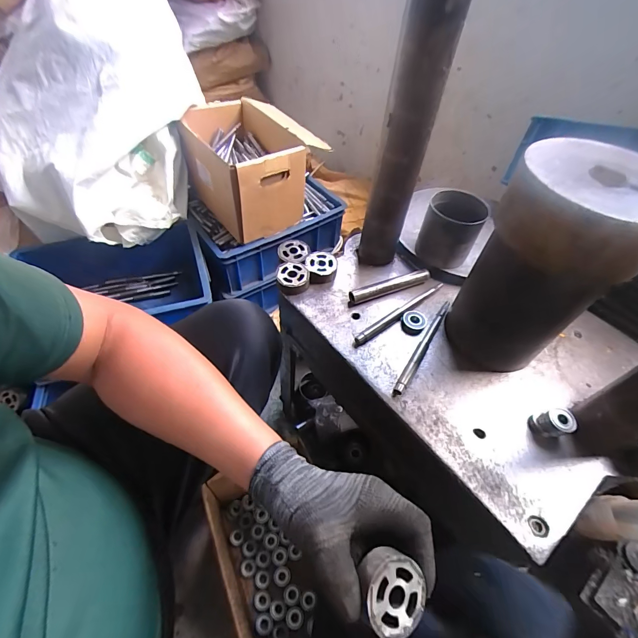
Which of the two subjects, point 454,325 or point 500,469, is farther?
point 454,325

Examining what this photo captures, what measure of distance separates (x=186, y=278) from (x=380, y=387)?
0.671 m

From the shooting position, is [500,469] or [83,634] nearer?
[83,634]

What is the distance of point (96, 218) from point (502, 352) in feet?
2.387

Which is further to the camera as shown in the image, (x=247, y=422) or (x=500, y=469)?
(x=500, y=469)

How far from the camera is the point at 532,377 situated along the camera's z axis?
0.467 meters

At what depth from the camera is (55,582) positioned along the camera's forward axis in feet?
0.816

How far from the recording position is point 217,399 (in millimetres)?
344

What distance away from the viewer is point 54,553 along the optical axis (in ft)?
0.845

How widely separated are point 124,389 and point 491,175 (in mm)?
993

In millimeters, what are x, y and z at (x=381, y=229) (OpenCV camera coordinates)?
(97, -138, 529)

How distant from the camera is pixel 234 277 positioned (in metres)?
0.874

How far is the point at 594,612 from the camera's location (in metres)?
0.389

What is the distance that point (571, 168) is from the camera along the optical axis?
31.3cm

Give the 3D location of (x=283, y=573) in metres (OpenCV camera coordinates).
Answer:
(-0.067, 0.474, 0.641)

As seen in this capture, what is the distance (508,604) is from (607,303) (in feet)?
1.862

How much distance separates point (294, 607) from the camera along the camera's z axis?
609 millimetres

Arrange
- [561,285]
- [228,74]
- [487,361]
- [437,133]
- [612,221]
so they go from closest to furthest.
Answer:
1. [612,221]
2. [561,285]
3. [487,361]
4. [437,133]
5. [228,74]

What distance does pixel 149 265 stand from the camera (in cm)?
90.1

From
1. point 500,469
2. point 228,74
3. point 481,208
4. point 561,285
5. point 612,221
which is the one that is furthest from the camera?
point 228,74

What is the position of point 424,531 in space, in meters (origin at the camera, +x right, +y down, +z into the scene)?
(0.086, 0.172, 0.279)

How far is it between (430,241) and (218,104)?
25.28 inches

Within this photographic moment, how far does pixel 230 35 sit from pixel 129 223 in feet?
2.660
